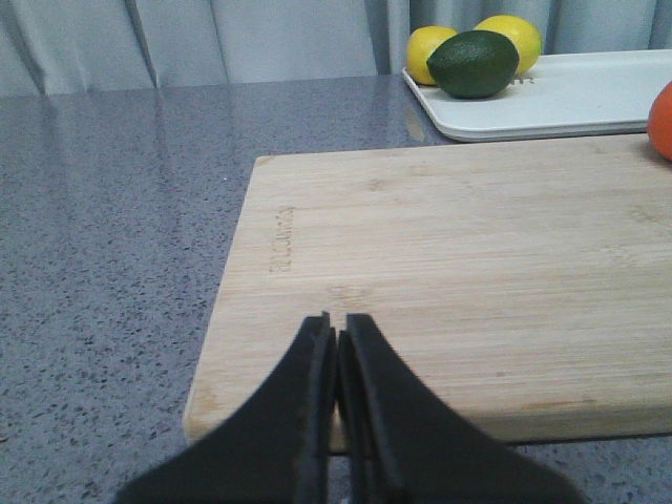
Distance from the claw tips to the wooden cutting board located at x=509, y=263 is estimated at 139 millimetres.
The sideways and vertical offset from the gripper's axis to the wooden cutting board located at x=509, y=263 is 79 millimetres right and 22 millimetres down.
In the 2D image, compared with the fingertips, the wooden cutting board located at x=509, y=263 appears higher.
